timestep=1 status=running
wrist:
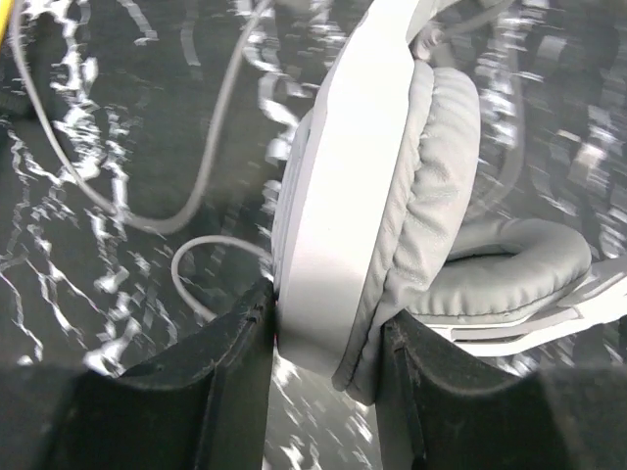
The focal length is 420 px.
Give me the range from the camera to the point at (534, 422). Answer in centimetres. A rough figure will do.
4 centimetres
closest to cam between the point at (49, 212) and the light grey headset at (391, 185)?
the light grey headset at (391, 185)
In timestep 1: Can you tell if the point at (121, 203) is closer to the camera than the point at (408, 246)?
no
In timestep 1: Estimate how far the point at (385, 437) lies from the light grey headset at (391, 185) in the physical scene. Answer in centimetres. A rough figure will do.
6 centimetres
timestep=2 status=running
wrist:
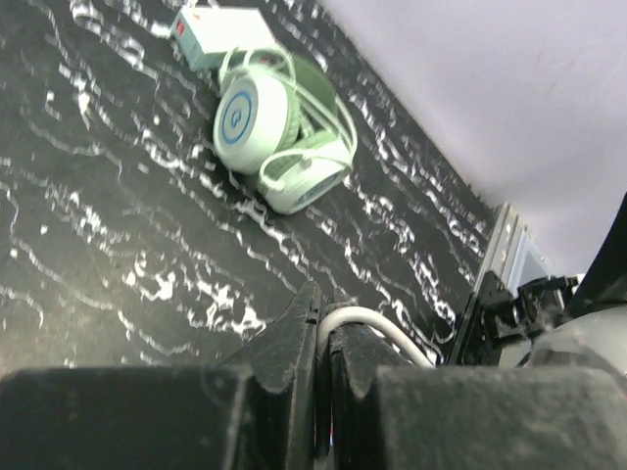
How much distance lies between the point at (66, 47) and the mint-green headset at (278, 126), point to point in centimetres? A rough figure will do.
21 centimetres
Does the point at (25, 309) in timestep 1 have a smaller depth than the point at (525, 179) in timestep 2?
yes
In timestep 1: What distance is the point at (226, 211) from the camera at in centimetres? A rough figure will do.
31 centimetres
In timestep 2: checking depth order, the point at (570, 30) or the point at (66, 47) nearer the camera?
the point at (66, 47)
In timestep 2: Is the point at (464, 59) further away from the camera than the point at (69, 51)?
yes
